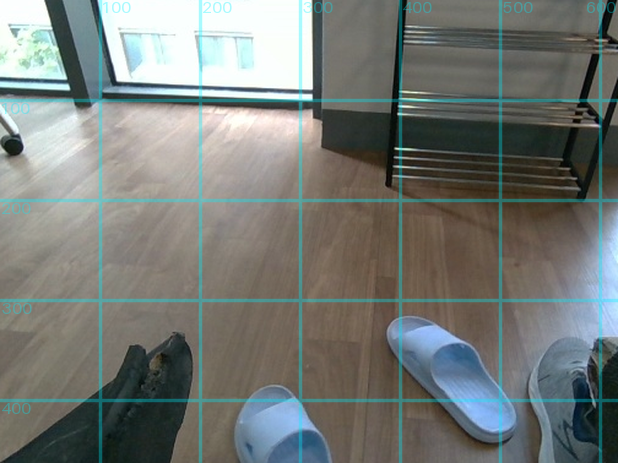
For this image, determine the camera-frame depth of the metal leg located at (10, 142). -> About 1508 mm
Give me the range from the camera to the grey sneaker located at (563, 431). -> About 569 mm
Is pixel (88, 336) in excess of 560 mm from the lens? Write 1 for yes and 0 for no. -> 1
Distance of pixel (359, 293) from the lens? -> About 881 mm
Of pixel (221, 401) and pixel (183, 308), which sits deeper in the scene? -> Pixel (183, 308)
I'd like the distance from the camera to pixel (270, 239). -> About 1049 mm
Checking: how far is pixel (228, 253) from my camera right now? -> About 1008 mm
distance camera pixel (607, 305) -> About 823 mm
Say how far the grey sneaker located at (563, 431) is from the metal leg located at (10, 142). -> About 1603 mm
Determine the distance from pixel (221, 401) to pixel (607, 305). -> About 674 mm
